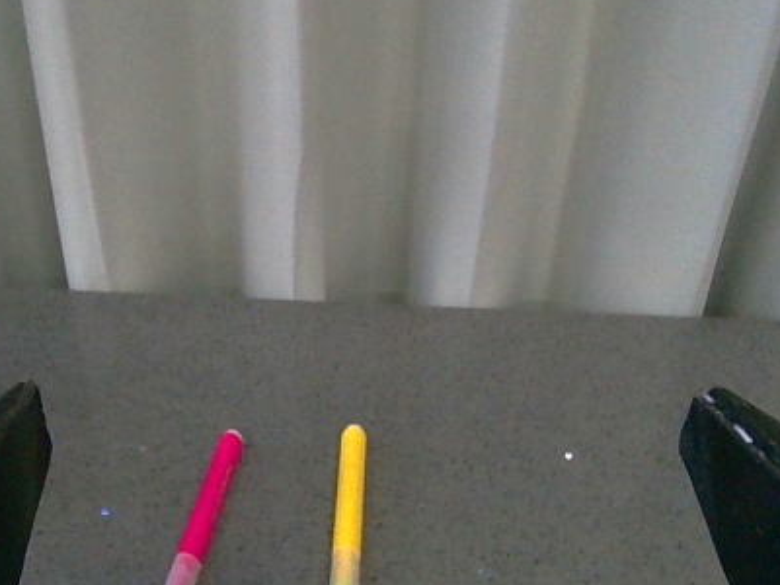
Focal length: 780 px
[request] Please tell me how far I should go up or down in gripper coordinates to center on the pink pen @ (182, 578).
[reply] The up/down move of the end effector in its own frame that lines it up with the pink pen @ (182, 578) is 0.286 meters down.
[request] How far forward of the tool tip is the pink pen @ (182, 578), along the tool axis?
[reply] Depth-wise, along the approach, the pink pen @ (182, 578) lies in front of the fingers by 0.183 meters.
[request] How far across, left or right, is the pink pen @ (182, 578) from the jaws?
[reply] To be in line with the pink pen @ (182, 578), the fingertips should slide 0.064 meters to the left.
